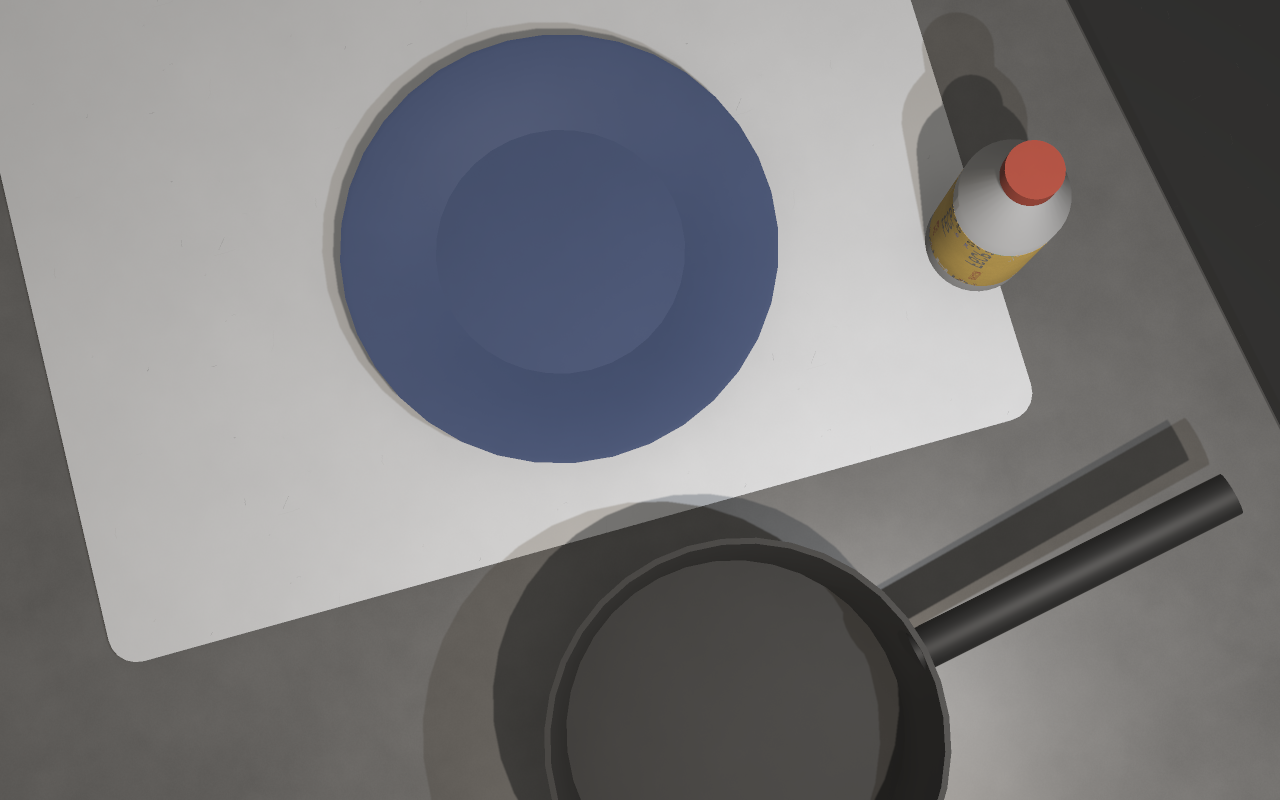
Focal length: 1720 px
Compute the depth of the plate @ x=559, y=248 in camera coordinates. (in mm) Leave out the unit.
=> 989
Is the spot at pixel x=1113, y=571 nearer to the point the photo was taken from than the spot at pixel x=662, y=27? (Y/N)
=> Y
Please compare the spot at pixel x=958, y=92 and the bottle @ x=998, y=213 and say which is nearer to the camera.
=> bottle @ x=998, y=213
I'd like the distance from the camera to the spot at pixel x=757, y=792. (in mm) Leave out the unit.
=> 948
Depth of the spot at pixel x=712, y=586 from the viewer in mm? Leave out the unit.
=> 964
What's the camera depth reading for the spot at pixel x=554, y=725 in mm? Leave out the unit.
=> 867
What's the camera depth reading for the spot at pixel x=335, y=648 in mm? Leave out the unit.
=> 963
